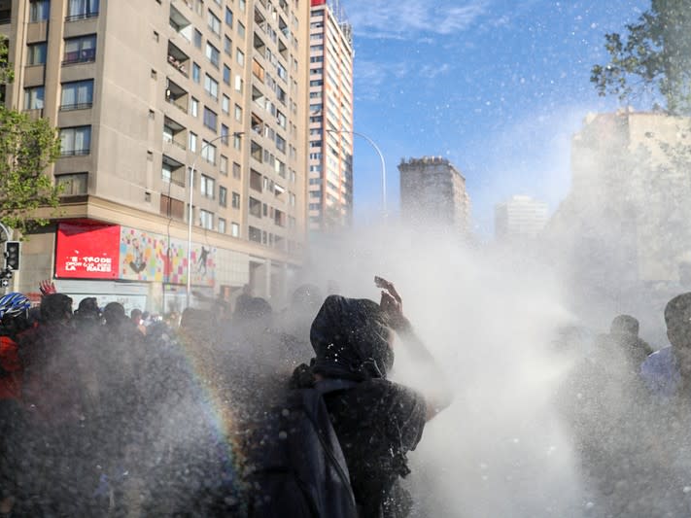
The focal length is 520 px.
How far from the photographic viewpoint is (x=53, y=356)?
8.19 feet

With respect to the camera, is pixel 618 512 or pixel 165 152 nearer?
pixel 618 512

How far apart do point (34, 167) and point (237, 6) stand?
68.0 ft

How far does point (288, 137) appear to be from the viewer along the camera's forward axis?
4427 centimetres

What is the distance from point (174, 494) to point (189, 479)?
2.1 inches

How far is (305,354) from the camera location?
3612mm

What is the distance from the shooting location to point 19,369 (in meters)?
2.89

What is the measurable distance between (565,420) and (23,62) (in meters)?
26.0

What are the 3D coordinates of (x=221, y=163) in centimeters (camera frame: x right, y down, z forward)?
(-754, -578, 3169)

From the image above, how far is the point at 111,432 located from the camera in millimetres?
1697

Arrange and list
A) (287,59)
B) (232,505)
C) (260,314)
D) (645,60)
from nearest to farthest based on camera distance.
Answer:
(232,505) → (260,314) → (645,60) → (287,59)

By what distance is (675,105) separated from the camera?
48.6 feet

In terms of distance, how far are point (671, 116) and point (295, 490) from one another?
18.0m

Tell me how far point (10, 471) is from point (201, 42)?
31.3m

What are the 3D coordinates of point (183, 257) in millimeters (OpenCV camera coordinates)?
(-8340, -100, 26897)

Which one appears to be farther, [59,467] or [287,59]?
[287,59]

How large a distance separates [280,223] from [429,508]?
39.2m

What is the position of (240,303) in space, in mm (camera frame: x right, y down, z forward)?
(-1077, 459, 5359)

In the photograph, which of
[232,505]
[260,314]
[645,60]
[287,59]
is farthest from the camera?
[287,59]

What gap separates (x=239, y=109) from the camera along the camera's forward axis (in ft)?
114

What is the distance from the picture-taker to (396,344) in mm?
2657

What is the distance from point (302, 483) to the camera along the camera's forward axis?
4.83 feet

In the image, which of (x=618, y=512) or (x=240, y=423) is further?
(x=618, y=512)
